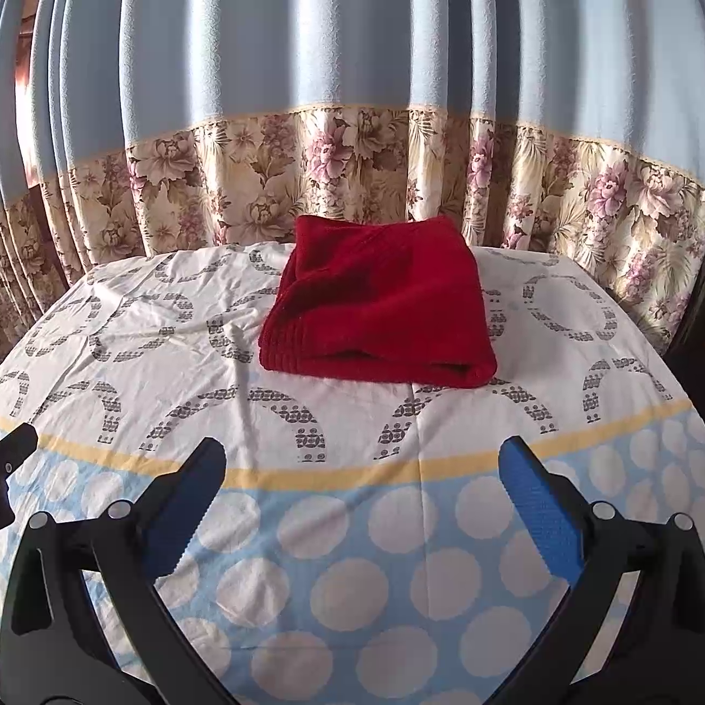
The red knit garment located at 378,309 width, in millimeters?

188

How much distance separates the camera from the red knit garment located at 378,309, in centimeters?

29.0

